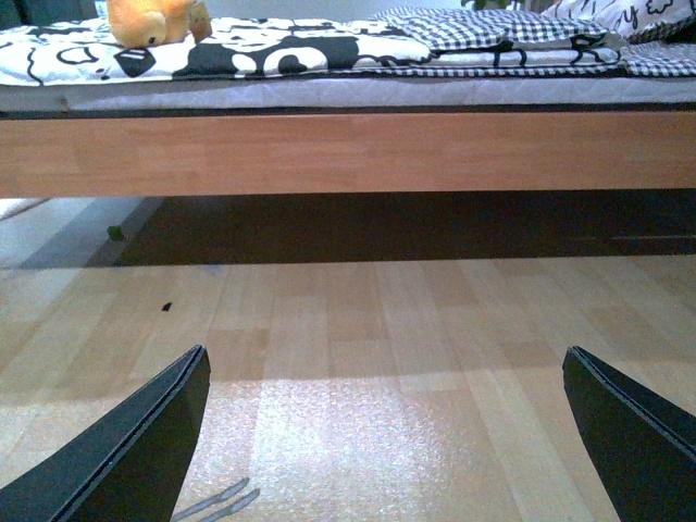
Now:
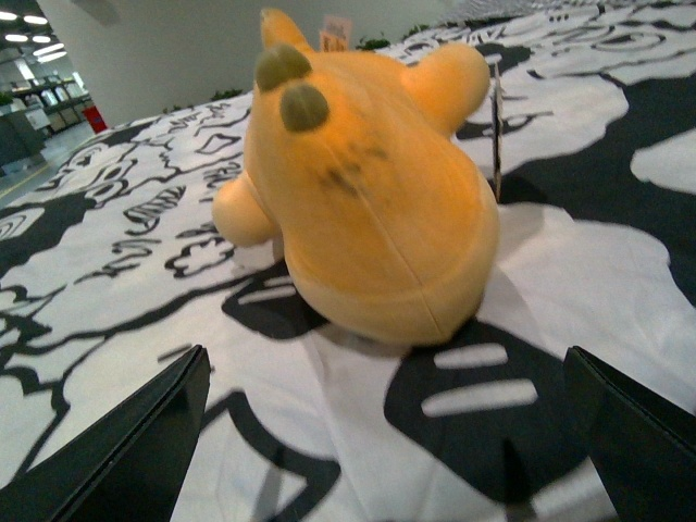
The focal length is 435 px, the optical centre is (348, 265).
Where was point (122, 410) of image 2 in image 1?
on the gripper
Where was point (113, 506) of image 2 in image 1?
on the gripper
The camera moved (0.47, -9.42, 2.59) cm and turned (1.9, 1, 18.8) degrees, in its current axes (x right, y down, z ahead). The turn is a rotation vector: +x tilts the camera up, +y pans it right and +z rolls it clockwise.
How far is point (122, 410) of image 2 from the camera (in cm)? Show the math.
In image 1: it moves with the camera, so can't triangulate
Estimated depth: about 7.7 cm
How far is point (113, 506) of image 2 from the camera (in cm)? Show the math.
In image 1: it moves with the camera, so can't triangulate
Estimated depth: about 6.6 cm
